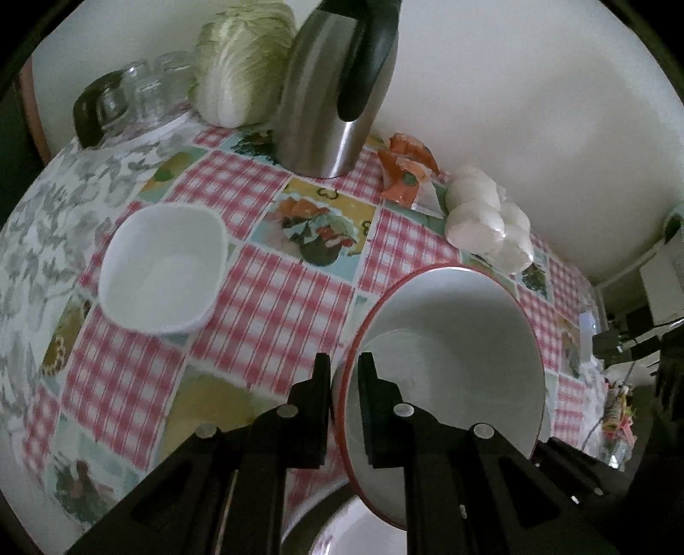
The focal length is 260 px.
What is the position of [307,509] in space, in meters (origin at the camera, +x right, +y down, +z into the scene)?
(-0.022, 0.141, 0.126)

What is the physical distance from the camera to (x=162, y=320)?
20.0cm

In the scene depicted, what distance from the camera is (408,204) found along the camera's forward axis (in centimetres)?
31.7

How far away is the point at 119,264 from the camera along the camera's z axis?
0.524 feet

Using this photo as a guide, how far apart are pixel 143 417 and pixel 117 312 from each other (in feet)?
0.32

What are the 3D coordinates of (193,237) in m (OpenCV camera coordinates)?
(-0.131, -0.049, 0.204)

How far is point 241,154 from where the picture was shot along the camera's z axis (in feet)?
1.00

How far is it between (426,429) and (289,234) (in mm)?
240

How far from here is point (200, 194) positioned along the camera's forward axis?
0.853ft

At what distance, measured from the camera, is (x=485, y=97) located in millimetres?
298

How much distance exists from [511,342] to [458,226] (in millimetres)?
216

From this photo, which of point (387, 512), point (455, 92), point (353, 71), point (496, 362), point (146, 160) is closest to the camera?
point (387, 512)

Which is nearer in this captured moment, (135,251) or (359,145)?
(135,251)

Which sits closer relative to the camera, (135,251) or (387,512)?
(387,512)

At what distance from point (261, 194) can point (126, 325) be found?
0.683 feet

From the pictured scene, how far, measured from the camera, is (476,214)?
0.916ft

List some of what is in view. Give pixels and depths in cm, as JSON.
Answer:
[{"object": "cloth", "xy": [265, 295], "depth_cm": 24.0}]

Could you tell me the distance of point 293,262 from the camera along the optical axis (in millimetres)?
260
